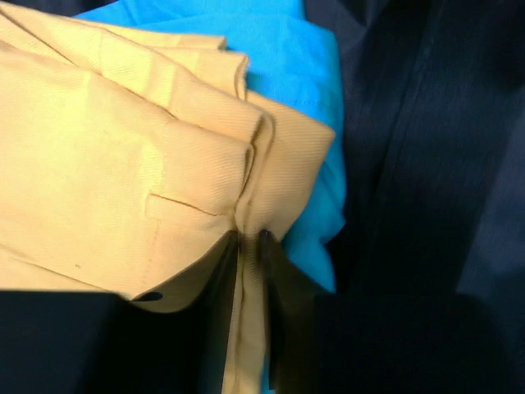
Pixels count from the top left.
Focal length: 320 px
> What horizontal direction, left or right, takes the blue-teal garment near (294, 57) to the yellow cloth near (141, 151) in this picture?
Left.
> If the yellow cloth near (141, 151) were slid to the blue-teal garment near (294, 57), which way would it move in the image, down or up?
Up.
